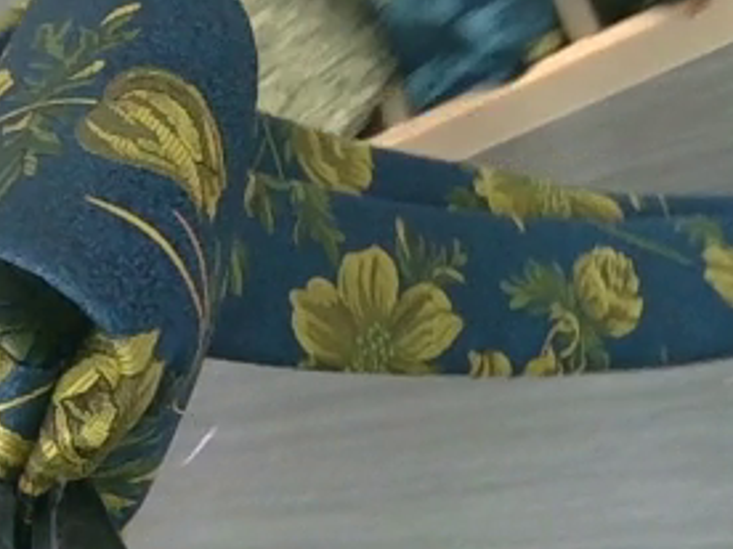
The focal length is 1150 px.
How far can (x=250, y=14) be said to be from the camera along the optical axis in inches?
18.77

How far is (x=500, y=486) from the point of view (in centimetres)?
51.3

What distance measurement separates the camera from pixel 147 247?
111 mm

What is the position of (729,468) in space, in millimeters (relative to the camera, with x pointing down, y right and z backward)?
(75, 132, -483)

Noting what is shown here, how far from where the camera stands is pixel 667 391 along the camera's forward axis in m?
0.49

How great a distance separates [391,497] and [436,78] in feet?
0.60

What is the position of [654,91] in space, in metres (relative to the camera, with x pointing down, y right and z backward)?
(-0.073, 0.110, -0.513)

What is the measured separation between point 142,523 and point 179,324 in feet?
1.60

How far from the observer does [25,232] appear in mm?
106

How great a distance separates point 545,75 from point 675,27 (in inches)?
1.84

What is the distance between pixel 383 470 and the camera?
1.749 feet

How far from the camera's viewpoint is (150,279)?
0.11 m

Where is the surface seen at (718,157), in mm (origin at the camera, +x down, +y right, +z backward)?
(-44, 130, -500)

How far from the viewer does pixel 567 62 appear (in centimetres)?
47.5

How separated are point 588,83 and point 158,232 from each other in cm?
40.7

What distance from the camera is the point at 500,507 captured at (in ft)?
1.68

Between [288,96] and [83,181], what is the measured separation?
379 millimetres
